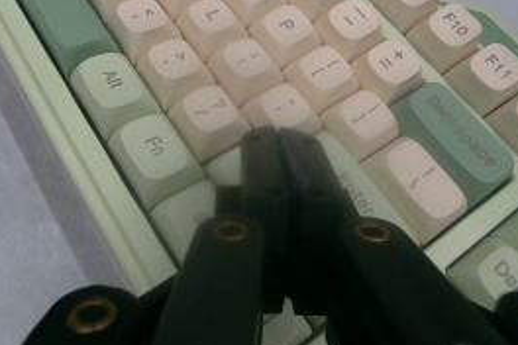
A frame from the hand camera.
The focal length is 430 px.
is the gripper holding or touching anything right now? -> It isn't holding anything, but its closed tips are over the keyboard and may be touching a key.
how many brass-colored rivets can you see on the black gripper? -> Three
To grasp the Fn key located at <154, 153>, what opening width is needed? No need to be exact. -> ~16 millimeters
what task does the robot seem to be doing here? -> Pressing a keyboard key
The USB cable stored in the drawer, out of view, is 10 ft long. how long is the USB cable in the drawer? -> The USB cable in the drawer is 10 ft long.
